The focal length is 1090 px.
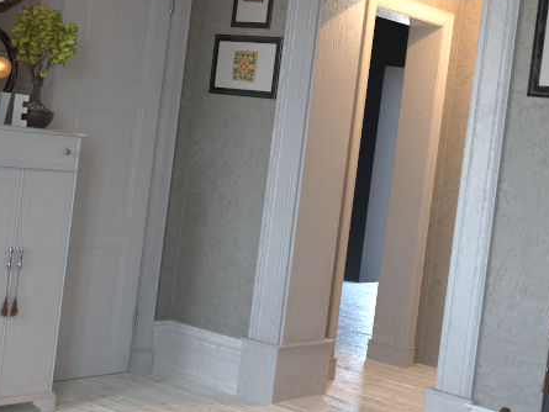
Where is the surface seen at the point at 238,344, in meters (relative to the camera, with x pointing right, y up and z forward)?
(-0.19, -0.73, 5.84)

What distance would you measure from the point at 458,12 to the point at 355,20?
150 cm

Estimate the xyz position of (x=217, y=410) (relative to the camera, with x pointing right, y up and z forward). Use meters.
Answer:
(-0.28, -1.01, 5.48)

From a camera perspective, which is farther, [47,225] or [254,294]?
[254,294]

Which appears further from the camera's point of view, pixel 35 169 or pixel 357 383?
pixel 357 383

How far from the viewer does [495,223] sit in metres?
4.93

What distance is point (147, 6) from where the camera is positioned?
5.76m

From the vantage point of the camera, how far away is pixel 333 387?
246 inches

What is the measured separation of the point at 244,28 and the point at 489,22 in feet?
4.96

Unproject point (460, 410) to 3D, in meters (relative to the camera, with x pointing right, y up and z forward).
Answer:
(0.85, -0.92, 4.97)

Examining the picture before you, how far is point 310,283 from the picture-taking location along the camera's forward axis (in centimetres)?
583

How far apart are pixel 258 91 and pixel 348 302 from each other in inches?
164

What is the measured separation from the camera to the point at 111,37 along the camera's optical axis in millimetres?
5592

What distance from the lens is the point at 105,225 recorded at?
574 centimetres

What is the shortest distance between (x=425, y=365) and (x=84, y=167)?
2.84m

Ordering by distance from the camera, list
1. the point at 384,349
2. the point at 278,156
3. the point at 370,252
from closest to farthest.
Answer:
the point at 278,156, the point at 384,349, the point at 370,252

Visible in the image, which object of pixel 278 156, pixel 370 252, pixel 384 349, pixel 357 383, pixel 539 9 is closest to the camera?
pixel 539 9

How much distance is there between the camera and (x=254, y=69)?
587 centimetres

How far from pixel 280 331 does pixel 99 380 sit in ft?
3.24

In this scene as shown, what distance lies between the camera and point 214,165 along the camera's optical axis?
6.05 meters

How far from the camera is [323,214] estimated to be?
19.2 ft

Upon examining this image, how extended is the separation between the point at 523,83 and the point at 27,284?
2.39 metres

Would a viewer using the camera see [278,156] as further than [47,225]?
Yes
